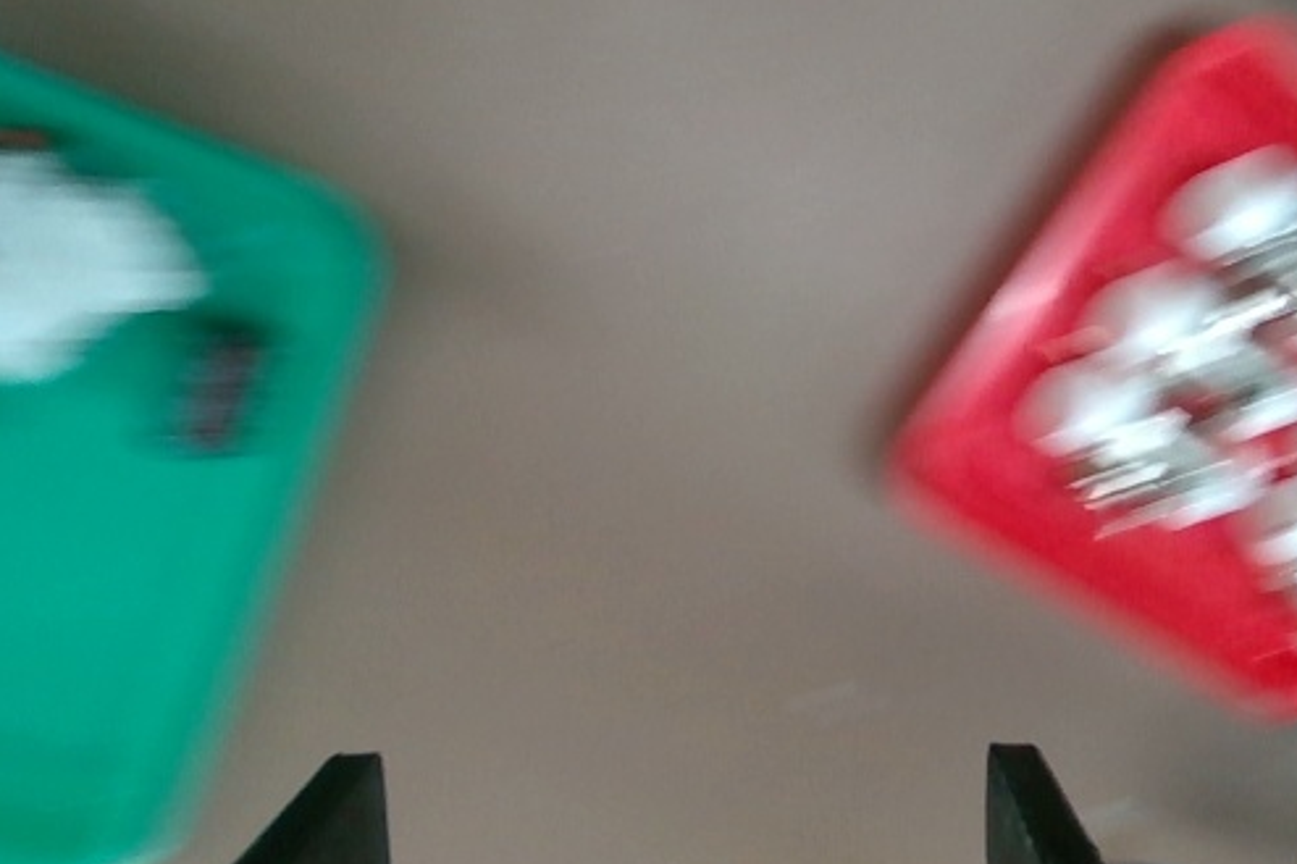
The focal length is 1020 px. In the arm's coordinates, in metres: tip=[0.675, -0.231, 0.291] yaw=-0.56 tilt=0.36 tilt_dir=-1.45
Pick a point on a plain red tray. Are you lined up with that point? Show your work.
Plain red tray: pixel (1253, 85)
Going straight down, the gripper lands at: (571, 291)
Offset right in the picture ≈ 0.305 m
Offset up in the picture ≈ 0.078 m
Picture right, in the arm's axes = (cos(yaw), sin(yaw)) = (cos(-0.56), sin(-0.56)) = (0.847, -0.531)
Picture up, in the arm's axes = (-sin(yaw), cos(yaw)) = (0.531, 0.847)
Move = offset right · picture right + offset up · picture up = 0.305 · (0.847, -0.531) + 0.078 · (0.531, 0.847) = (0.300, -0.096) m
Goal = tip + move = (0.675, -0.231) + (0.300, -0.096) = (0.975, -0.327) m
Length of the move = √(0.300² + (-0.096)²) = 0.315 m
Lined up (within 0.02 m)? 0.315 ≥ 0.02, so no
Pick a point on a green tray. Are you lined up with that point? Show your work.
Green tray: pixel (93, 563)
Going straight down, the gripper lands at: (571, 291)
Offset right in the picture ≈ -0.209 m
Offset up in the picture ≈ -0.102 m
Picture right, in the arm's axes = (cos(yaw), sin(yaw)) = (cos(-0.56), sin(-0.56)) = (0.847, -0.531)
Picture up, in the arm's axes = (-sin(yaw), cos(yaw)) = (0.531, 0.847)
Move = offset right · picture right + offset up · picture up = -0.209 · (0.847, -0.531) + (-0.102) · (0.531, 0.847) = (-0.231, 0.025) m
Goal = tip + move = (0.675, -0.231) + (-0.231, 0.025) = (0.444, -0.206) m
Length of the move = √((-0.231)² + 0.025²) = 0.232 m
Lined up (within 0.02 m)? 0.232 ≥ 0.02, so no
